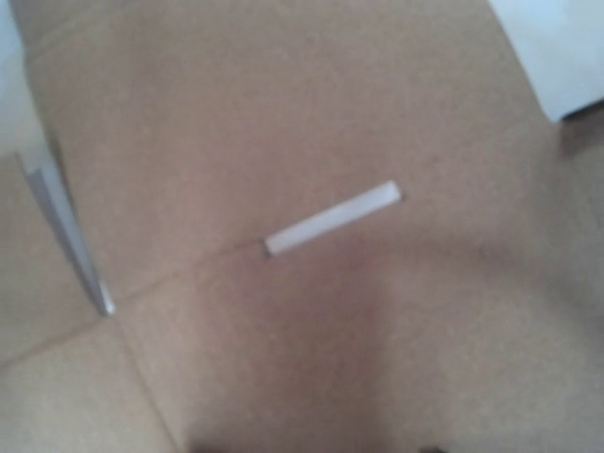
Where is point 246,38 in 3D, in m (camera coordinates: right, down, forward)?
(-0.011, -0.039, 0.097)

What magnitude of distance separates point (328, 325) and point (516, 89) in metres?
0.062

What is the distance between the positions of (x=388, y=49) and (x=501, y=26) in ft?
0.083

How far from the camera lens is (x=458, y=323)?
0.093 meters

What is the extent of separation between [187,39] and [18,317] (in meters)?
0.073

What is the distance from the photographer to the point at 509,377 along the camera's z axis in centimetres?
9.3

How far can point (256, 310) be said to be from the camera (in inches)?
3.80

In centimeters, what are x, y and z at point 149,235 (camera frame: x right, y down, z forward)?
(-3.1, 0.2, 9.8)

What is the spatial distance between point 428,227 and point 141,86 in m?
0.067

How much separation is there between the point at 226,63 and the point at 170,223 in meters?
0.035

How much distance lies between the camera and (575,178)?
0.092 meters

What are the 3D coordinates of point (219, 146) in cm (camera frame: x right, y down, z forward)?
(-1.6, -1.6, 9.7)

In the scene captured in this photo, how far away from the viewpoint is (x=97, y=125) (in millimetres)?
98

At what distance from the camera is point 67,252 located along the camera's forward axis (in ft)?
0.325

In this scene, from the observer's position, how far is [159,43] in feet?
0.321

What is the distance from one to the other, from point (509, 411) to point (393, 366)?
27mm

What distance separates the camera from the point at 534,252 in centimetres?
9.2

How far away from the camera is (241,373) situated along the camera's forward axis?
0.097 metres
